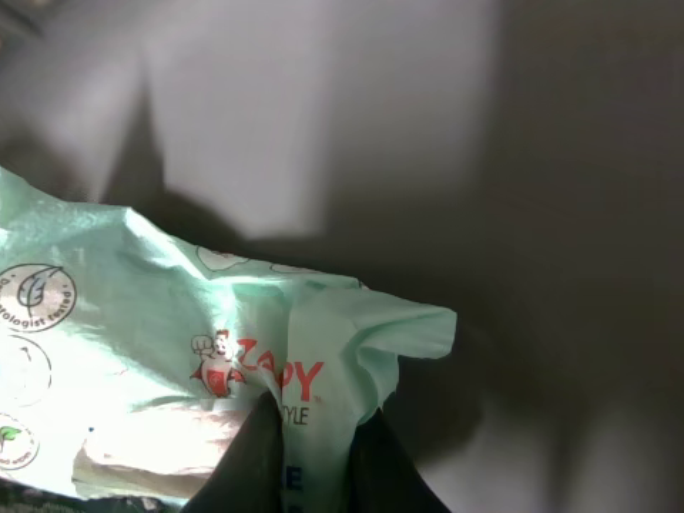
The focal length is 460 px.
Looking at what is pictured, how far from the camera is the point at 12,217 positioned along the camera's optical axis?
3.38 inches

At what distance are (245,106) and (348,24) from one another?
0.095ft

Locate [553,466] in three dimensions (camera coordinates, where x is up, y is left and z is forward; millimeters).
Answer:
(-49, -49, 111)

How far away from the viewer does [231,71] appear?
0.342 feet

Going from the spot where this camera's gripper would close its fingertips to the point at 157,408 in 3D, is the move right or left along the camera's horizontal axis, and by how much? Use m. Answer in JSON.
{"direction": "left", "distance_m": 0.027}

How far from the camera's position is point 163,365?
0.284 ft

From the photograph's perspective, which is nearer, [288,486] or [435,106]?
[288,486]

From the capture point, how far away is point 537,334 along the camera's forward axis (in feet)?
0.36

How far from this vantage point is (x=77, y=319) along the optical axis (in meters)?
0.08

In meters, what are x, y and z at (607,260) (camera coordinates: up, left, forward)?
(-0.001, -0.058, 0.106)

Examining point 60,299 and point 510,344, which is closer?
point 60,299

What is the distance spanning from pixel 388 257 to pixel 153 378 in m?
0.06

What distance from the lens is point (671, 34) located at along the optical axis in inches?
3.97

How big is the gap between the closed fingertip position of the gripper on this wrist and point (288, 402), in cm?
2.0

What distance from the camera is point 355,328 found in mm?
79

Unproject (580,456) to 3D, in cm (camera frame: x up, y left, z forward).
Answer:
(-4.6, -5.5, 11.0)

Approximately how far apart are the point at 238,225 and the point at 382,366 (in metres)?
0.05

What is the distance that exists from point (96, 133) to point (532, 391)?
11.9 cm

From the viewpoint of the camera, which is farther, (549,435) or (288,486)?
(549,435)

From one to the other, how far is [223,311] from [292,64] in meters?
0.06

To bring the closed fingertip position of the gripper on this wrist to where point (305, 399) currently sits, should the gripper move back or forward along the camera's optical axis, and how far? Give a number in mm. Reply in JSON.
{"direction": "back", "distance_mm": 19}

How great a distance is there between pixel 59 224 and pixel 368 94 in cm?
7.1

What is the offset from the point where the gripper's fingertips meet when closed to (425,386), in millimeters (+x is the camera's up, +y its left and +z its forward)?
(3, -28, 16)

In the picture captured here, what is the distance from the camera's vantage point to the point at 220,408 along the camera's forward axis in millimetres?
87

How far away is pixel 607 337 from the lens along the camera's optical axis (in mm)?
108
